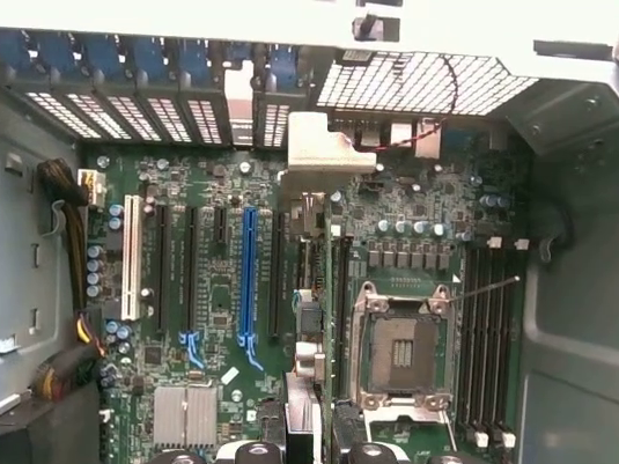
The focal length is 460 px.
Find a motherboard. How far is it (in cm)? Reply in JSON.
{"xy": [233, 294], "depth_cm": 32.8}
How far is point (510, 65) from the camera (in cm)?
19.5
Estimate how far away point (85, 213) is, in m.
0.317
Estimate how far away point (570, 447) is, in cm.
28.7
